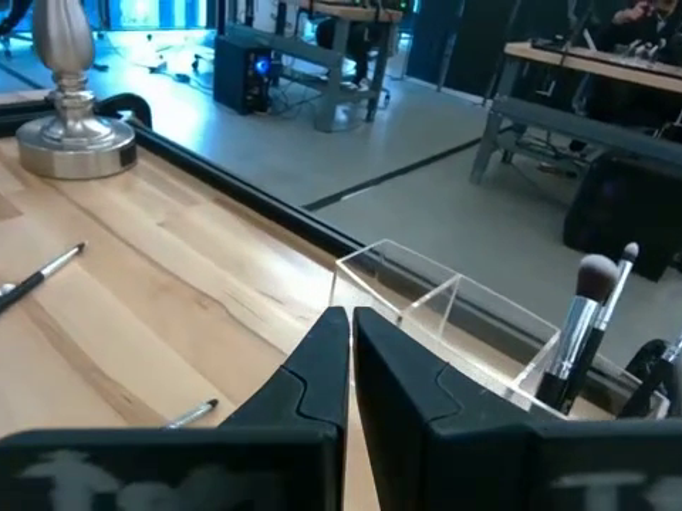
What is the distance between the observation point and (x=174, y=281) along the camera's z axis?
0.372 metres

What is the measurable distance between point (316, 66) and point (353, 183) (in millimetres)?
1440

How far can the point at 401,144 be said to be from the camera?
3401 millimetres

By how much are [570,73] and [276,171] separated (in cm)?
170.4

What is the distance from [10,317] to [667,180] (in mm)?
2528

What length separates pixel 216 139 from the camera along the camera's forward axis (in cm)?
290.0

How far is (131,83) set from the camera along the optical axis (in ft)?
12.044

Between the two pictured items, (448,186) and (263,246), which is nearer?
(263,246)

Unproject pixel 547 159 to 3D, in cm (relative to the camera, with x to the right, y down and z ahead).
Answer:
(128.5, -59.9, 294.1)

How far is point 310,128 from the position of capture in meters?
3.366

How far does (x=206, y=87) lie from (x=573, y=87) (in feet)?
9.096

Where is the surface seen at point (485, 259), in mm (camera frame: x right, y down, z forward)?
(666, 16, 2187)

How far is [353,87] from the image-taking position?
11.778ft

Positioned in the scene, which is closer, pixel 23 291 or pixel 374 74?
pixel 23 291

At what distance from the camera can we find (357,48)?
347.7cm

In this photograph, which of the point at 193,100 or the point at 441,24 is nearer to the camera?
the point at 193,100

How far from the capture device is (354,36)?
340.6cm
